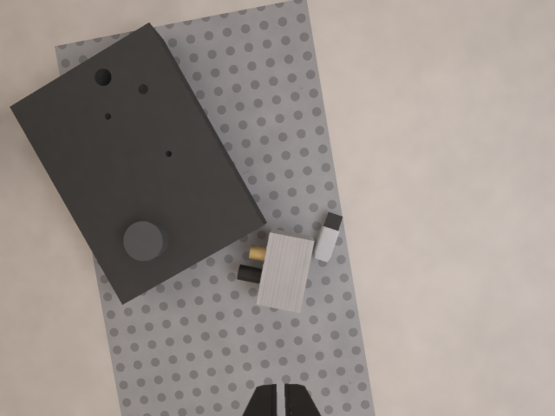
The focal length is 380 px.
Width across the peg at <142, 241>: 33 mm
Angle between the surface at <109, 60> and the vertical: 90°
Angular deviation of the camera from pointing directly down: 3°
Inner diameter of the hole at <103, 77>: 15 mm
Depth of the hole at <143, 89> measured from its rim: 7 mm
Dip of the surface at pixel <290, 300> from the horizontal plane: 0°
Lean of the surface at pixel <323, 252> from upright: 87°
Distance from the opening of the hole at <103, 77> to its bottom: 24 mm
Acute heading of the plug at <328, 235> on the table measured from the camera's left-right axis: 72°
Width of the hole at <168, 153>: 5 mm
